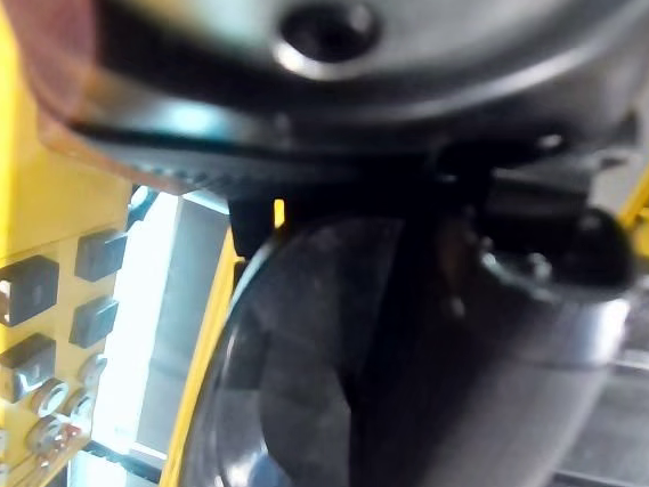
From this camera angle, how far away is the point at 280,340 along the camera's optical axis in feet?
0.269

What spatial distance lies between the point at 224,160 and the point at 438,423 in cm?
5.5

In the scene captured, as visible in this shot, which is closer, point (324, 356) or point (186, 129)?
point (186, 129)

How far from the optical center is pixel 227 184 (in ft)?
0.230

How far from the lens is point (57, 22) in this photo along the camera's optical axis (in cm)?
5.0

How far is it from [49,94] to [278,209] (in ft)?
0.204

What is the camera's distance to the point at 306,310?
81mm

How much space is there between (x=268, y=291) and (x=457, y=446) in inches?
1.95

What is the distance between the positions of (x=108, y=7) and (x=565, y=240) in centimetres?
7.2

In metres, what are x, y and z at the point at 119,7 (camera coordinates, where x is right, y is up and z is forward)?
(-0.028, 0.032, 0.049)

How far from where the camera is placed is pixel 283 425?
85mm

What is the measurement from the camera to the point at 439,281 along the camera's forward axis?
0.172 ft

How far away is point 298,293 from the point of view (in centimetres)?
8.0

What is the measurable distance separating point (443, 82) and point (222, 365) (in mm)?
73

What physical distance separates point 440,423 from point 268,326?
0.045 metres

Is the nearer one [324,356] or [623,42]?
[623,42]

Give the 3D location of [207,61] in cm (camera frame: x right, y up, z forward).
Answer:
(-1.6, 2.5, 5.0)

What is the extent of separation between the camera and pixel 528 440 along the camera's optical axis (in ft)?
0.151

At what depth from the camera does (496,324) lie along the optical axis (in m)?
0.044

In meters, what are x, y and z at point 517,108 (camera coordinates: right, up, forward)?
(0.026, 0.018, 0.048)
